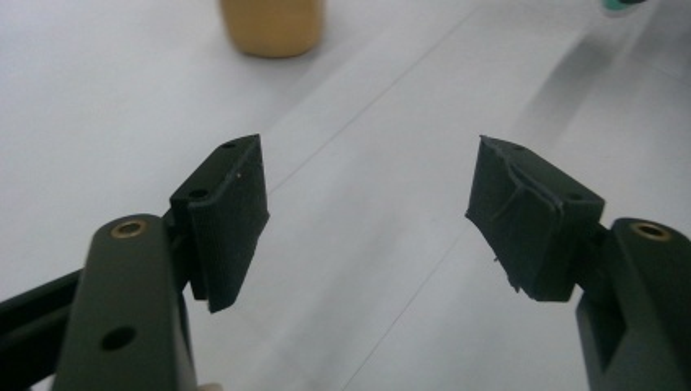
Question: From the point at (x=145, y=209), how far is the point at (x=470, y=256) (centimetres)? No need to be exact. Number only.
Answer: 17

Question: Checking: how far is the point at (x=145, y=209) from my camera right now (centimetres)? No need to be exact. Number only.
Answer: 19

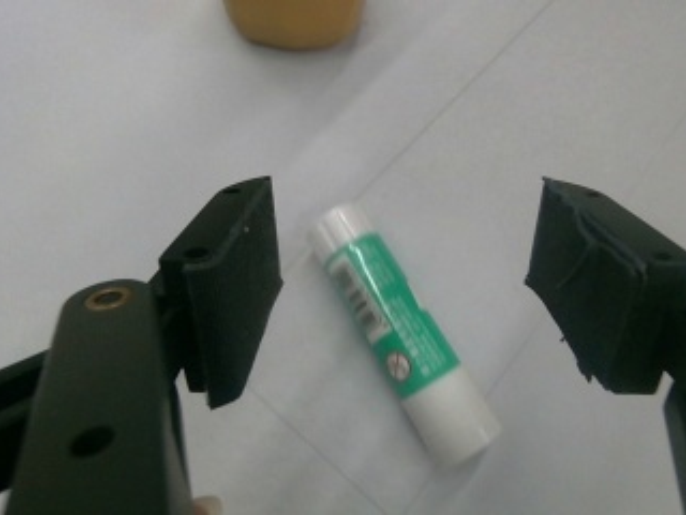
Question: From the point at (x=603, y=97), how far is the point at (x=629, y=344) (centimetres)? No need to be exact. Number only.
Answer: 19

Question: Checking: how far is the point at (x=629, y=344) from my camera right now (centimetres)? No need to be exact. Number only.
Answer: 8

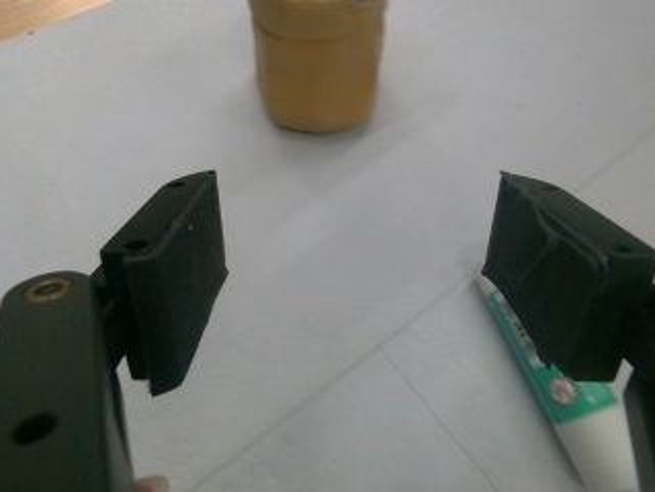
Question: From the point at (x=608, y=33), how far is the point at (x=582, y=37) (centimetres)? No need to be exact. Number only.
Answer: 2

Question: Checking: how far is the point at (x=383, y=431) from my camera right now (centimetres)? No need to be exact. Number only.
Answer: 18

